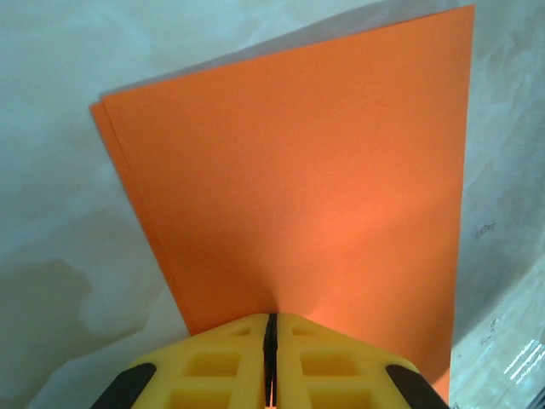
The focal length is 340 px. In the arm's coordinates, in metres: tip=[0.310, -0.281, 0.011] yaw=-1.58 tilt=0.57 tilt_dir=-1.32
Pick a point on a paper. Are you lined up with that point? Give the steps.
Paper: at (298, 170)
Spot straight below the gripper: (269, 329)
Gap right in the picture ≈ 0.007 m
Gap up in the picture ≈ 0.045 m
Picture right, in the arm's axes = (cos(yaw), sin(yaw)) = (cos(-1.58), sin(-1.58)) = (-0.009, -1.000)
Picture up, in the arm's axes = (-sin(yaw), cos(yaw)) = (1.000, -0.009)
Move = gap right × picture right + gap up × picture up = 0.007 × (-0.009, -1.000) + 0.045 × (1.000, -0.009) = (0.045, -0.007) m
Goal = tip + move = (0.310, -0.281) + (0.045, -0.007) = (0.355, -0.288) m
Distance to move = √(0.045² + (-0.007)²) = 0.046 m
Lined up (within 0.02 m)? 0.046 ≥ 0.02, so no
